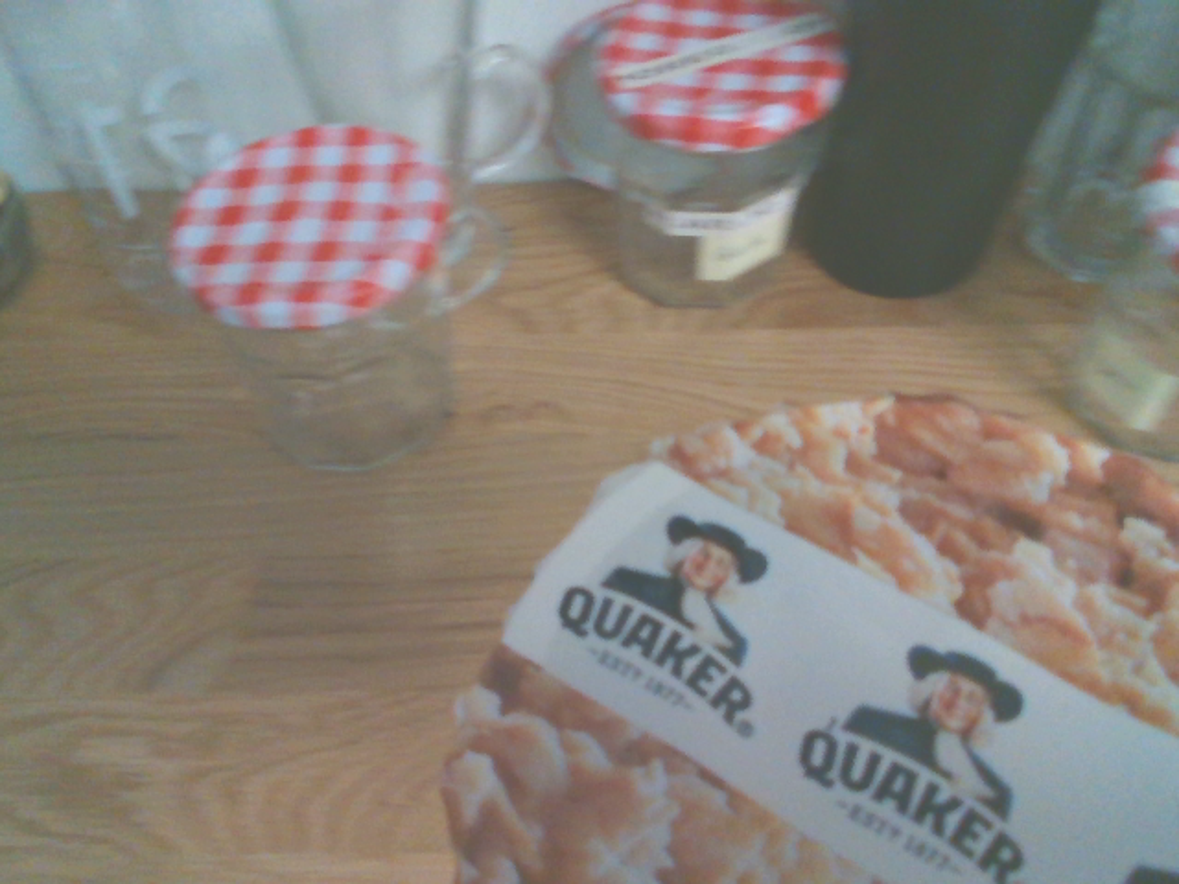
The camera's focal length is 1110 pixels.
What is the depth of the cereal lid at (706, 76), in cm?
36.2
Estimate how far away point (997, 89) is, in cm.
35.4
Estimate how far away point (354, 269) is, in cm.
33.0
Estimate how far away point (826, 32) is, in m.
0.38
